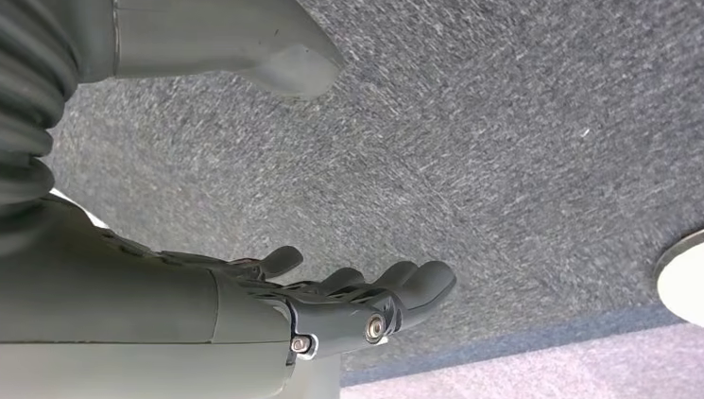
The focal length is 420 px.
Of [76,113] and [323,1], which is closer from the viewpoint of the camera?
[323,1]

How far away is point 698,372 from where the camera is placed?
4.201ft

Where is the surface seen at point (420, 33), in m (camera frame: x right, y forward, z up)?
(0.124, 0.774, 0.304)

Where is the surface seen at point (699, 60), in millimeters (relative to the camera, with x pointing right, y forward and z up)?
(532, 653, 212)

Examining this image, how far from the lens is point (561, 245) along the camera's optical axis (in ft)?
3.448

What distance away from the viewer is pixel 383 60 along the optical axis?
0.836m

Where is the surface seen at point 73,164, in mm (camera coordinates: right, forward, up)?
(-1077, 1594, 137)

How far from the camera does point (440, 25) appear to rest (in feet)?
2.458

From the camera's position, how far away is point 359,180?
44.18 inches

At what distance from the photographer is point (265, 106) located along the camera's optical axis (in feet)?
3.388

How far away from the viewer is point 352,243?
1.359 meters

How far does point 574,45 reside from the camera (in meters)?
0.697

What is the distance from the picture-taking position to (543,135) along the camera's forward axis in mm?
840

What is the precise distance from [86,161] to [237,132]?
2.612 feet

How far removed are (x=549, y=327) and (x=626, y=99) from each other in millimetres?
864

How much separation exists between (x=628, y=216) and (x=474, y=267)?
442 millimetres

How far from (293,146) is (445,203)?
41.9 cm

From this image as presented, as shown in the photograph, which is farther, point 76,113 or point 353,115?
point 76,113

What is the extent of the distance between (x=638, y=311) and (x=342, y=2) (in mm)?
1091

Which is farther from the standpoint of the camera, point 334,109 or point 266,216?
point 266,216

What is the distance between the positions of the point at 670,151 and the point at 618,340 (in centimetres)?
78.2
